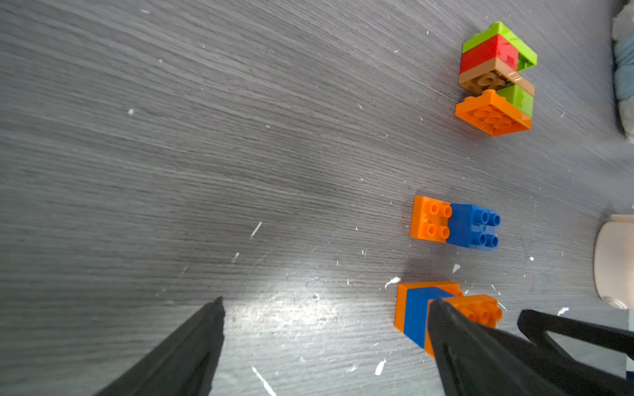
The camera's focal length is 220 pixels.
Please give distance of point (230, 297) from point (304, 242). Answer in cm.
5.0cm
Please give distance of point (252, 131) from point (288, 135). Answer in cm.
2.2cm
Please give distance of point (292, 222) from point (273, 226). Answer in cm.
1.1cm
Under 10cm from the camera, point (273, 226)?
no
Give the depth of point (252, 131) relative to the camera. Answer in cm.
12.8cm
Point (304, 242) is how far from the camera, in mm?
142mm
